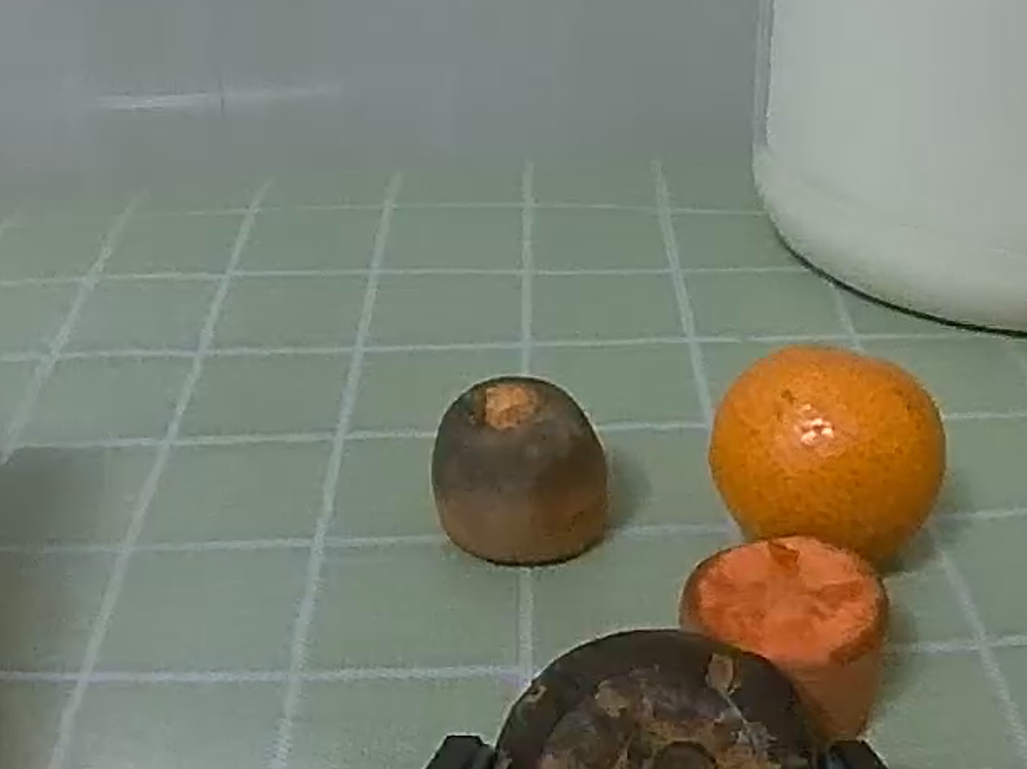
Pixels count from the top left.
Query: If I'm looking into the lens and want the mandarin seen at x=830, y=453 moved next to the small brown fruit seen at x=521, y=470, do I move it to my right or left?
Result: Right.
Query: In this frame rotated by 180 degrees, is the small brown fruit seen at x=521, y=470 to the left or right of the mandarin seen at x=830, y=453?
Result: Right.
